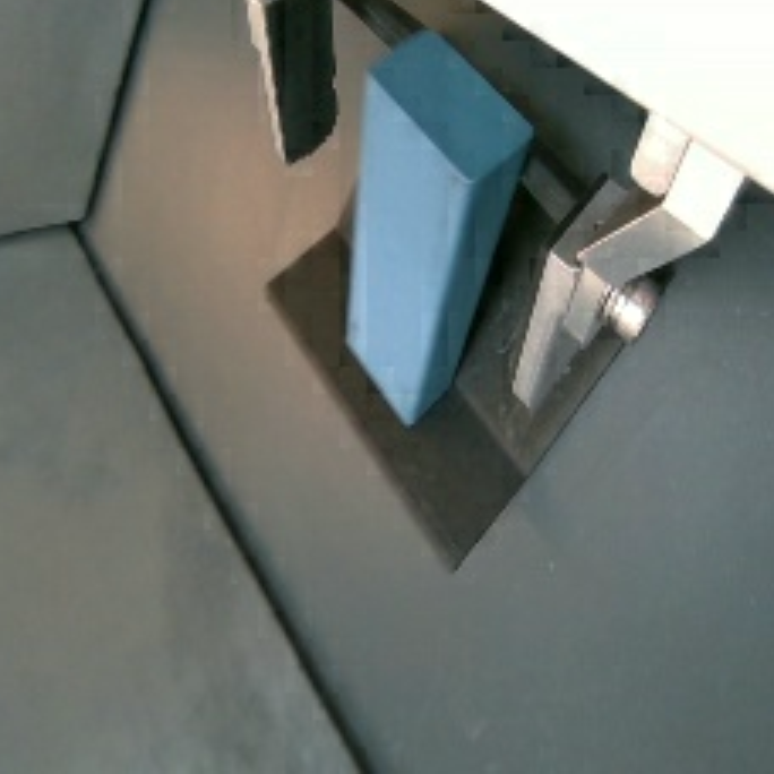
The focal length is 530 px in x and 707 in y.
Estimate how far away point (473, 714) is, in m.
0.236
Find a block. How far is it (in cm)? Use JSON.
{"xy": [443, 154], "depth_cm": 12.9}
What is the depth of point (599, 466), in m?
0.199
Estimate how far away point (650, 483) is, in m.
0.189
